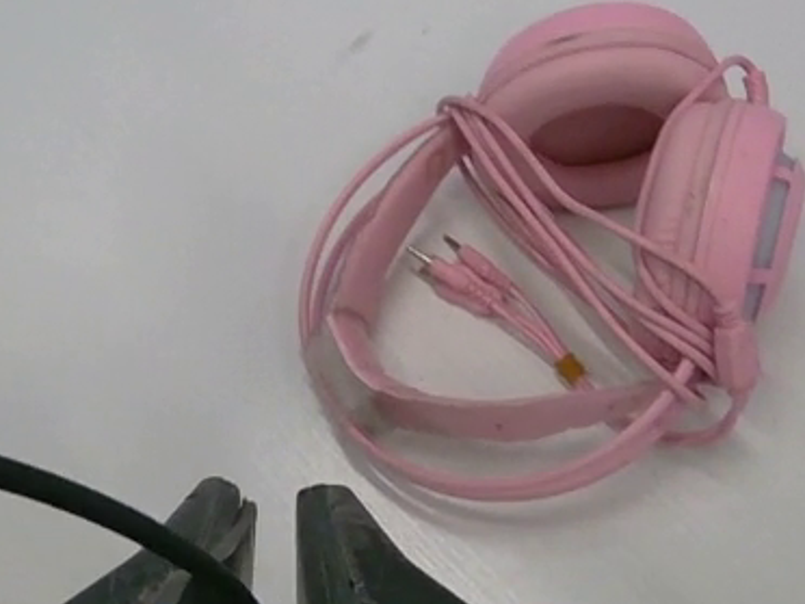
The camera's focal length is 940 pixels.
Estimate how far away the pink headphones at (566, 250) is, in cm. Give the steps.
Physical size ≈ 20.1 cm
Opposite edges: (304, 345), (799, 167)
Size in pixels = sqrt((799 - 304)^2 + (345 - 167)^2) = 526 px
Distance = focal length * physical size / size in pixels = 940 * 20.1 / 526 = 35.9 cm
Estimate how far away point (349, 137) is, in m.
0.493
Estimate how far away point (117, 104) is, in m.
0.534
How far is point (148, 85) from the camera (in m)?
0.536
